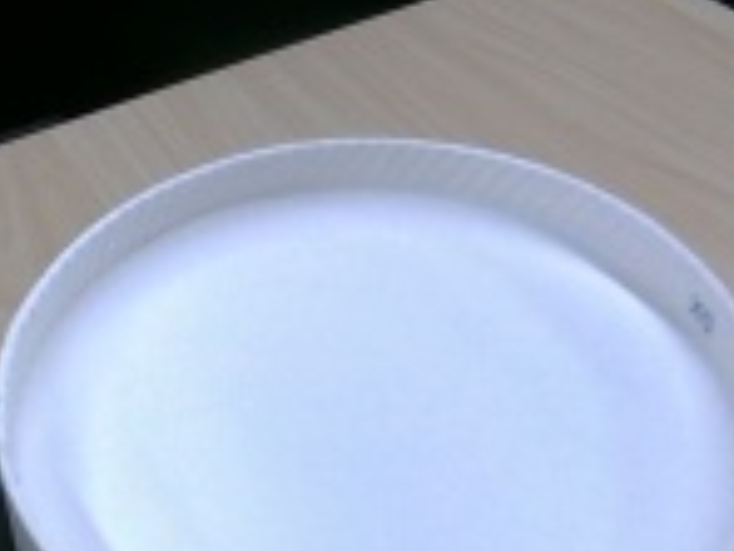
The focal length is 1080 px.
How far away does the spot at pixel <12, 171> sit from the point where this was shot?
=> 44.3 centimetres
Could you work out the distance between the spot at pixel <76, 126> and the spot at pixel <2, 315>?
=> 12.1 centimetres
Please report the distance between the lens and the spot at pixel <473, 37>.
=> 50.9 centimetres
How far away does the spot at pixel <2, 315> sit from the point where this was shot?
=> 37.5 centimetres
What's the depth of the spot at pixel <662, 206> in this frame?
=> 41.0 centimetres
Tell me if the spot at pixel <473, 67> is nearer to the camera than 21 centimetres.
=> no
